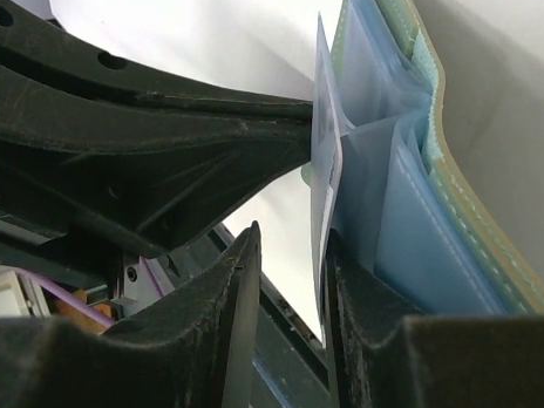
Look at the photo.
Prompt: Of pixel (160, 247) and pixel (157, 60), which one is farther from the camera?
Response: Pixel (157, 60) is the farther one.

Prompt: Of pixel (120, 99) and pixel (525, 141), which one is farther from the camera?
Response: Pixel (120, 99) is the farther one.

Prompt: Range to pixel (531, 217)?
Response: 124 mm, roughly.

Prompt: camera to pixel (74, 100) distance pls
Response: Estimated at 136 mm.

Prompt: is pixel (441, 1) closer than 79 mm to the camera
Reply YES or NO.
Response: NO

Prompt: Any idea how far pixel (157, 60) is from pixel (160, 247)?
Response: That's roughly 186 mm.

